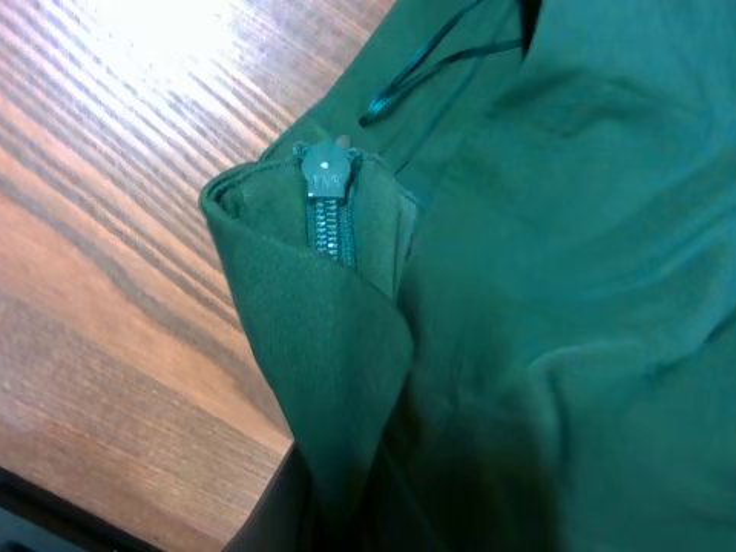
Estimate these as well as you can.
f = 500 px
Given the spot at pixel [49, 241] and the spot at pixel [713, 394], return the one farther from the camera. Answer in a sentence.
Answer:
The spot at pixel [713, 394] is farther.
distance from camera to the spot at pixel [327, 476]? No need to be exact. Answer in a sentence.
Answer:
It's about 7 cm away.
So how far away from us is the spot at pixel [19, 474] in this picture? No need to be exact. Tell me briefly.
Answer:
About 25 cm.
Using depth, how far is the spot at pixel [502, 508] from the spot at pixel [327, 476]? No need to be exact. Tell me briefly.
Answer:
Best guess: 23 cm.
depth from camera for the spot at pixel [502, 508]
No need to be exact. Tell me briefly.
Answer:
Around 27 cm.
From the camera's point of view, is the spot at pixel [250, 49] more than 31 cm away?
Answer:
no
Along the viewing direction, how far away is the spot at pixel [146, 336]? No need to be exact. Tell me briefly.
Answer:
Around 24 cm.
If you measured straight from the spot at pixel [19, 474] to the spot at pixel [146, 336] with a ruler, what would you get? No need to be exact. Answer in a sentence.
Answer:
I'd say 10 cm.
